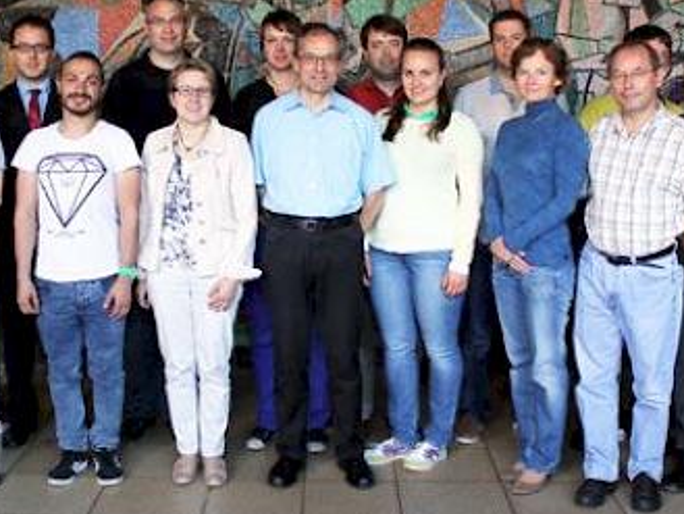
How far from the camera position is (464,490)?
3610mm

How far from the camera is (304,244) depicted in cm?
343

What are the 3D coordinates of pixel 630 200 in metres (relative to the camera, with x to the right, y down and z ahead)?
(0.96, -0.19, 3.24)

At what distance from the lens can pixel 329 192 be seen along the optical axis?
341cm

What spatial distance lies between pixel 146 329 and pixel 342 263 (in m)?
1.07

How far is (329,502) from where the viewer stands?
348 cm

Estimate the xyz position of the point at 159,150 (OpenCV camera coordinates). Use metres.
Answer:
(-0.66, -0.38, 3.45)

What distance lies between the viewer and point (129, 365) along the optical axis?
13.4 ft

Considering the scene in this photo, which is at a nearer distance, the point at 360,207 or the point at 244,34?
the point at 360,207

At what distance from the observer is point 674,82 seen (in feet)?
17.7

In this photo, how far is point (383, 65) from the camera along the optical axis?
3.89 meters

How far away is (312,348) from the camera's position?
13.2 ft

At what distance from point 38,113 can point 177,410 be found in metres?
1.29

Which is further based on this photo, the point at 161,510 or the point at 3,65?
the point at 3,65

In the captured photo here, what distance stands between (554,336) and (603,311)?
0.20 meters

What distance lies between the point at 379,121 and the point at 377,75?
38cm

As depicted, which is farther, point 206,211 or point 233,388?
point 233,388

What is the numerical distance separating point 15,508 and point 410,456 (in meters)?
1.46

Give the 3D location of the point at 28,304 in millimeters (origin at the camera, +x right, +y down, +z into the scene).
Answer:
(-1151, 174, 3534)

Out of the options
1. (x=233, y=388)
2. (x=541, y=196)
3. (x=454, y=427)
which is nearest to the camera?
(x=541, y=196)

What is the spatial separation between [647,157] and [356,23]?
241cm

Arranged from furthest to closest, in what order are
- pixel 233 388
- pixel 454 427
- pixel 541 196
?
pixel 233 388
pixel 454 427
pixel 541 196

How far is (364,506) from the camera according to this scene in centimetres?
344
